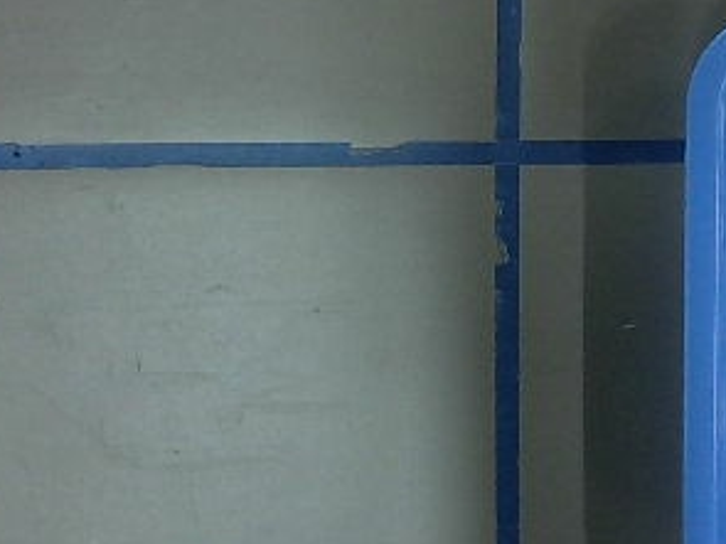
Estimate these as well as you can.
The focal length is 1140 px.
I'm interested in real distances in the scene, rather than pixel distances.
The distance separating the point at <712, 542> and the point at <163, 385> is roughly 23.2 cm.
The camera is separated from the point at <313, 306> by 47.6 cm.
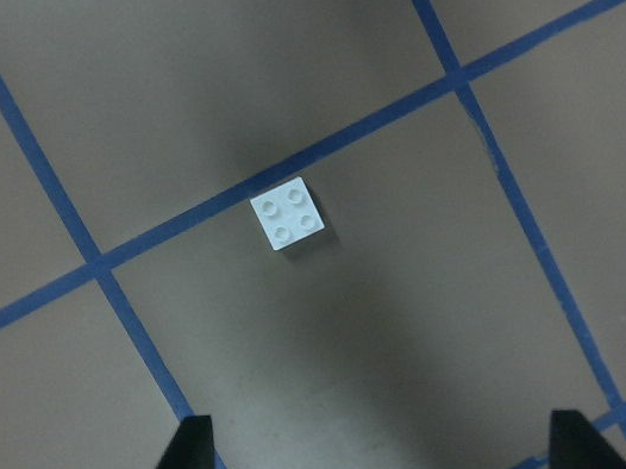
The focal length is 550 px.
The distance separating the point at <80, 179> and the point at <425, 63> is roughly 21.3 cm.
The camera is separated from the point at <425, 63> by 32.7 cm.
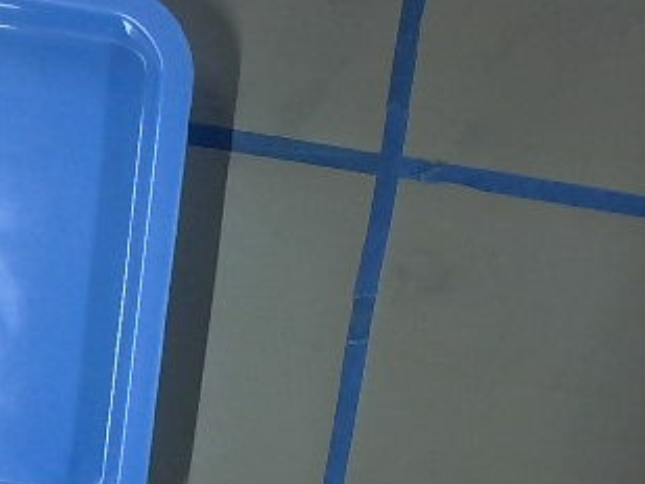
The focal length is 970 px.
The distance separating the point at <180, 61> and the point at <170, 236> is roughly 7.4 cm.
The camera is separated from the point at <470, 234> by 44.5 cm.
